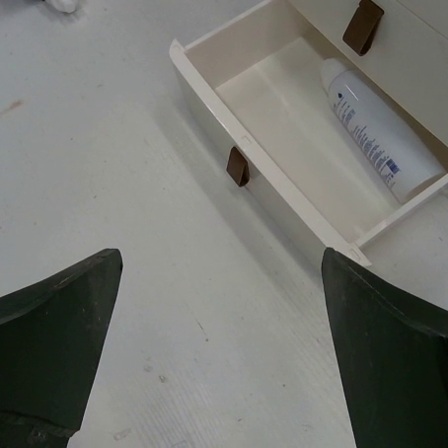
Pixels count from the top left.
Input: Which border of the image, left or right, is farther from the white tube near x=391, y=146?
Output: left
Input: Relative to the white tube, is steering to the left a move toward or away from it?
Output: away from
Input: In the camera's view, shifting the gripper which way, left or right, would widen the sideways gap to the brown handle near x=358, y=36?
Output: left
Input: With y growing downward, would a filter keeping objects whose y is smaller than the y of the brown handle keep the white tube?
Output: no
